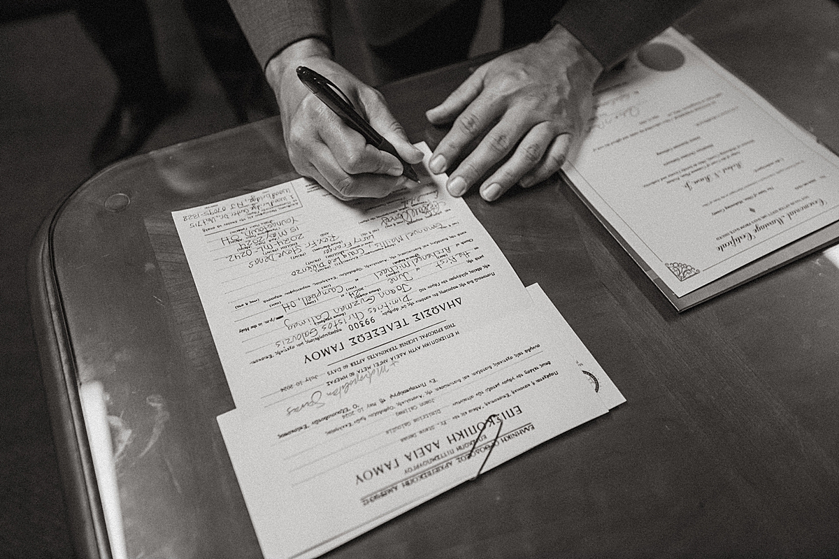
Using depth, how far is the white paper document near (339, 282) from the dark shoe near (129, 127)? Answer: My estimate is 774 millimeters.
What's the distance to the ballpoint pen near (349, 114) from the camera position? Answer: About 573 millimeters from the camera.
I need to know which is nearer the camera, the dark shoe near (129, 127) or the white paper document near (339, 282). Answer: The white paper document, by the look of it.
Teleop here, how wide is the ballpoint pen near (349, 114) so I can set the jaws? Answer: 12 millimeters or so.
